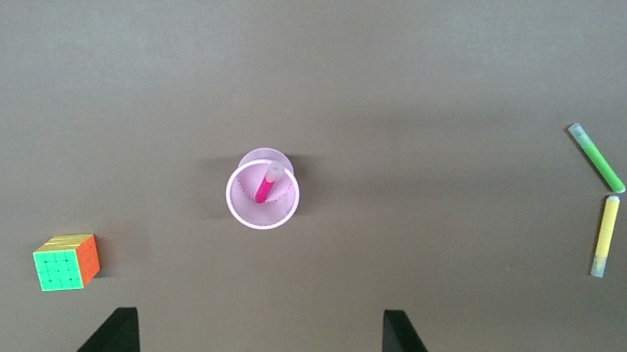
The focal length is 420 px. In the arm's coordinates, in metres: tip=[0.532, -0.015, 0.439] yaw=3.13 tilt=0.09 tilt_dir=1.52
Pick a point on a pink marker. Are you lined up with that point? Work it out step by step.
Pink marker: at (275, 168)
Going straight down, the gripper lands at: (279, 179)
Error right in the image ≈ -0.003 m
Error up in the image ≈ 0.015 m
Image right, in the arm's axes = (cos(yaw), sin(yaw)) = (cos(3.13), sin(3.13)) = (-1.000, 0.012)
Image up, in the arm's axes = (-sin(yaw), cos(yaw)) = (-0.012, -1.000)
Move = error right · image right + error up · image up = -0.003 · (-1.000, 0.012) + 0.015 · (-0.012, -1.000) = (0.003, -0.015) m
Goal = tip + move = (0.532, -0.015) + (0.003, -0.015) = (0.535, -0.030) m
Distance to move = √(0.003² + (-0.015)²) = 0.015 m
Lined up (within 0.02 m)? 0.015 < 0.02, so yes
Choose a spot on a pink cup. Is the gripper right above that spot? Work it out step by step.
Pink cup: at (275, 211)
Going straight down, the gripper lands at: (279, 179)
Error right in the image ≈ -0.007 m
Error up in the image ≈ -0.053 m
Image right, in the arm's axes = (cos(yaw), sin(yaw)) = (cos(3.13), sin(3.13)) = (-1.000, 0.012)
Image up, in the arm's axes = (-sin(yaw), cos(yaw)) = (-0.012, -1.000)
Move = error right · image right + error up · image up = -0.007 · (-1.000, 0.012) + (-0.053) · (-0.012, -1.000) = (0.008, 0.053) m
Goal = tip + move = (0.532, -0.015) + (0.008, 0.053) = (0.540, 0.038) m
Distance to move = √(0.008² + 0.053²) = 0.054 m
Lined up (within 0.02 m)? 0.054 ≥ 0.02, so no
